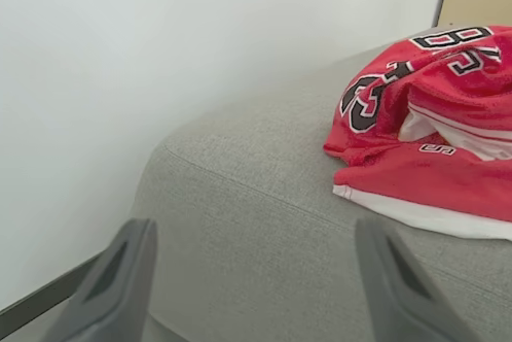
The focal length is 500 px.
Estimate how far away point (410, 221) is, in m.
0.41
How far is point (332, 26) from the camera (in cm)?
119.0
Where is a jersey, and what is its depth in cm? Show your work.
Position in the image: (474, 112)
Edges: (469, 27), (472, 237)
Size in pixels = sqrt((472 - 469)^2 + (237 - 27)^2) = 210 px
Actual size ≈ 17.0 cm
Distance = focal length * actual size / size in pixels = 500 * 17.0 / 210 = 40.5 cm
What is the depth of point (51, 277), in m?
0.74
